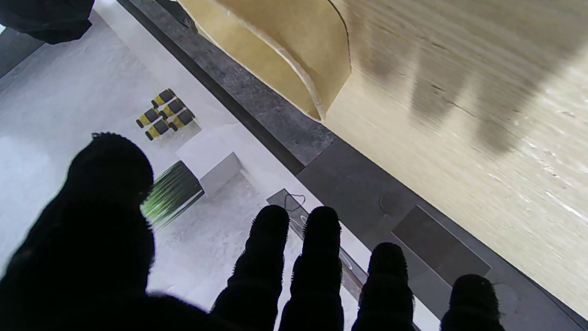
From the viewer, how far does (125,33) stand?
0.70 meters

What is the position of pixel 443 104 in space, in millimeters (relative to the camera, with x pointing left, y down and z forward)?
(-94, -39, 187)

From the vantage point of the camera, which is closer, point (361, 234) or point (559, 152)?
point (559, 152)

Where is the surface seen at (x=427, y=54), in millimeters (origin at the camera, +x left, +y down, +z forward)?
(-71, -60, 158)

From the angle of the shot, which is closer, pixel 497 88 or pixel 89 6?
pixel 497 88

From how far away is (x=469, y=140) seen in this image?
7.94 inches

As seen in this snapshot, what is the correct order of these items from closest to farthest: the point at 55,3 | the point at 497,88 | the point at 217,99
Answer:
1. the point at 497,88
2. the point at 55,3
3. the point at 217,99

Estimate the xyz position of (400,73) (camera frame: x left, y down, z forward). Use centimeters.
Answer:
(-7.0, -6.0, 19.3)

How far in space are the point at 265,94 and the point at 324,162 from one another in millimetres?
186

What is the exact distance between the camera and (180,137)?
0.56 metres

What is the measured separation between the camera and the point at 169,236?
19.57 inches

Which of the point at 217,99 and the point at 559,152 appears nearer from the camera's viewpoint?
the point at 559,152

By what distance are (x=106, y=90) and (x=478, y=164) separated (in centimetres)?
73.3

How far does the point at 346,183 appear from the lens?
1.516 feet

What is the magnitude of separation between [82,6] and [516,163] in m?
0.45

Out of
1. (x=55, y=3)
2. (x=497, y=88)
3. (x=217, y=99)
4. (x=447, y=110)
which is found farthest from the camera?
(x=217, y=99)

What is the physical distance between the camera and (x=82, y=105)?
0.66 m

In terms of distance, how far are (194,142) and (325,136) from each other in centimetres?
24.4

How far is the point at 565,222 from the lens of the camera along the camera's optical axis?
197mm

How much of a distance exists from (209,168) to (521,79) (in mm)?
463

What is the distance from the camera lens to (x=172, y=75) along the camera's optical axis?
0.61m

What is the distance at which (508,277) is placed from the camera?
0.38 metres

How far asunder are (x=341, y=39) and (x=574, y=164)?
0.15m
